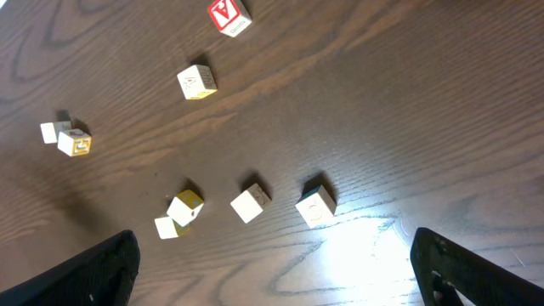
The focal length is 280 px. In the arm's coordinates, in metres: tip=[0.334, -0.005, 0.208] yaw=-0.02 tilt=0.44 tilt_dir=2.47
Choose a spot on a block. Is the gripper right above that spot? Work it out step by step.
Block: at (248, 204)
Where the gripper would land: (341, 152)
Error right in the picture: about -0.099 m
Error up in the picture: about -0.063 m
Picture right, in the arm's axes = (cos(yaw), sin(yaw)) = (cos(-0.02), sin(-0.02)) = (1.000, -0.020)
Picture up, in the arm's axes = (-sin(yaw), cos(yaw)) = (0.020, 1.000)
Move = error right * picture right + error up * picture up = -0.099 * (1.000, -0.020) + (-0.063) * (0.020, 1.000) = (-0.100, -0.061) m
Target = tip + move = (0.334, -0.005) + (-0.100, -0.061) = (0.234, -0.066) m
Distance to move = sqrt((-0.100)^2 + (-0.061)^2) = 0.117 m
Lined up (within 0.02 m)? 0.117 >= 0.02, so no
